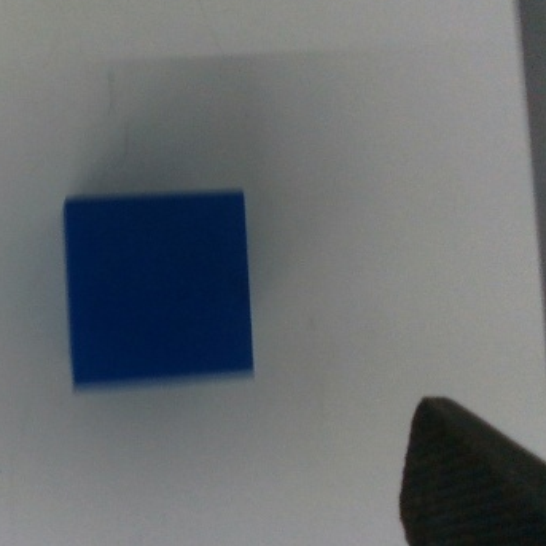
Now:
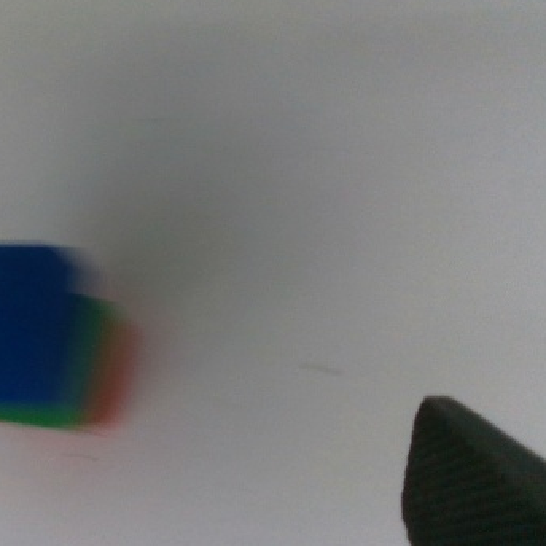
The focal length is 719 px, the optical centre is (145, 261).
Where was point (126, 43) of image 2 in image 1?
out of view
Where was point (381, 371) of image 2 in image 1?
out of view
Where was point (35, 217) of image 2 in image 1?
out of view
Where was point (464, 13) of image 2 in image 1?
out of view
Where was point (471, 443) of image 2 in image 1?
on the gripper
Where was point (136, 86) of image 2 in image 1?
out of view
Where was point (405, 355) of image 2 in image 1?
out of view
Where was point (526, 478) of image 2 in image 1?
on the gripper
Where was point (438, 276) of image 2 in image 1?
out of view
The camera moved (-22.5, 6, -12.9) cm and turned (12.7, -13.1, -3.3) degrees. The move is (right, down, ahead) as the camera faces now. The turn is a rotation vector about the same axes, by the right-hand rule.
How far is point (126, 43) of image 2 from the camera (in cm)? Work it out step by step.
In image 1: out of view, so can't triangulate
Estimated depth ~ 40.8 cm
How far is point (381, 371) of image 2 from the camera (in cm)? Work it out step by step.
In image 1: out of view, so can't triangulate
Estimated depth ~ 36.4 cm
